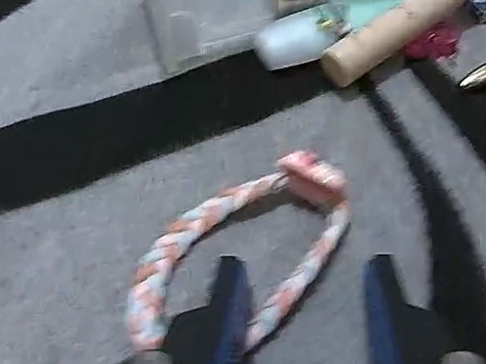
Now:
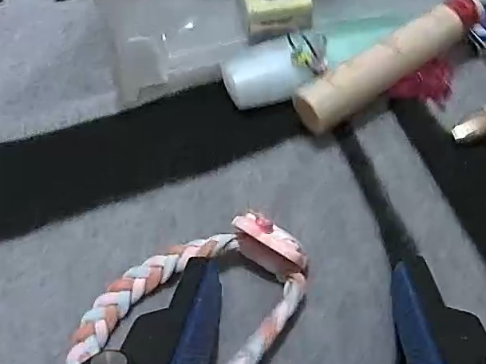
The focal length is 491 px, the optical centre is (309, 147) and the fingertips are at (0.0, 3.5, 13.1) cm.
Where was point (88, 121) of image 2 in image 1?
[137, 89]
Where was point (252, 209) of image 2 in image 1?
[297, 150]
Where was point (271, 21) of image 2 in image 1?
out of view
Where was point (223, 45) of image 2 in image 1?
[253, 20]
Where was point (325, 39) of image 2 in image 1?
[345, 8]
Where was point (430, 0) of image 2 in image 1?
out of view
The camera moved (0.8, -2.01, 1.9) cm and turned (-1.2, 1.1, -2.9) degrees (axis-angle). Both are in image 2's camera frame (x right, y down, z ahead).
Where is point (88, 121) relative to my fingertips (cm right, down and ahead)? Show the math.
In image 1: (137, 89)
Lens distortion: significant, but it mostly cancels in the depth
Without the rotation = (137, 89) rotated by (1.2, -1.1, 2.9) degrees = (129, 69)
Disparity in y = 69 - 121 = -52 px
Pixels from centre = 69 - 147 = -78 px
Depth = (focal length · move down - pixels from centre · move ahead) / disparity = (491 · (-2.01) - (-78) · 1.9) / (-52) = (-986.91 - (-148.2)) / (-52) = -838.71 / (-52) = 16.1 cm
Right of the camera ≈ -7.8 cm
Down from the camera ≈ -0.9 cm
From the fingertips = (right, down, depth) - fingertips = (-7.8, -0.9, 16.1) - (0.0, 3.5, 13.1) = (-7.8, -4.4, 3.0) cm
Would the fingertips close on that exact spot? no
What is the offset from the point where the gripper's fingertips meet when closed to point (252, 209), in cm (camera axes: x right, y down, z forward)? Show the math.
In image 1: (297, 150)
Lens distortion: small
Without the rotation = (297, 150) rotated by (1.2, -1.1, 2.9) degrees = (288, 139)
Disparity in y = 139 - 209 = -70 px
Pixels from centre = 139 - 147 = -8 px
Depth = (focal length · move down - pixels from centre · move ahead) / disparity = (491 · (-2.01) - (-8) · 1.9) / (-70) = (-986.91 - (-15.2)) / (-70) = -971.71 / (-70) = 13.9 cm
Right of the camera = (x - centre x) · depth / focal length = (252 - 309) · 13.9 / 491 = -1.6 cm
Down from the camera = (y - centre y) · depth / focal length = (209 - 147) · 13.9 / 491 = 1.8 cm
From the fingertips = (right, down, depth) - fingertips = (-1.6, 1.8, 13.9) - (0.0, 3.5, 13.1) = (-1.6, -1.7, 0.8) cm
Would the fingertips close on that exact spot? maybe
